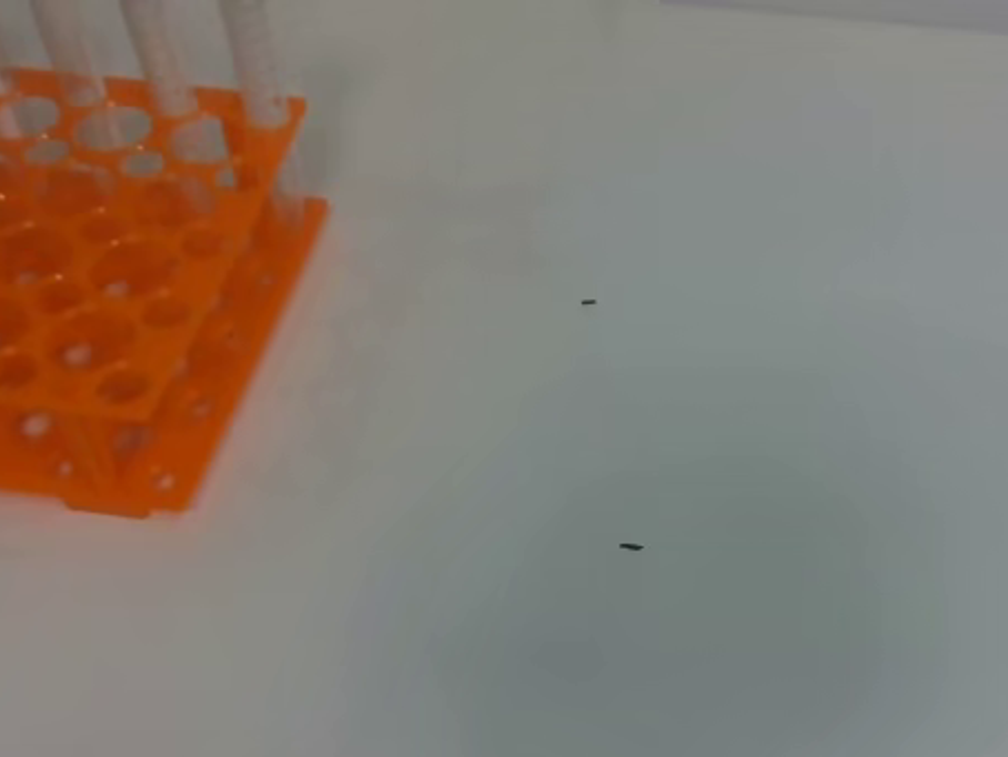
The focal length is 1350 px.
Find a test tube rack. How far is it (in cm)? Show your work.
Location: (129, 260)
Endpoints: (116, 513), (141, 80)
Apparent size = √((141 - 116)² + (513 - 80)²) = 434 px
Real size ≈ 16.1 cm
Depth = focal length × real size / apparent size = 1350 × 16.1 / 434 = 50.1 cm
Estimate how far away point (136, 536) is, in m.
0.464
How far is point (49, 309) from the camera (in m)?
0.461
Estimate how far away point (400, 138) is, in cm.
60.6
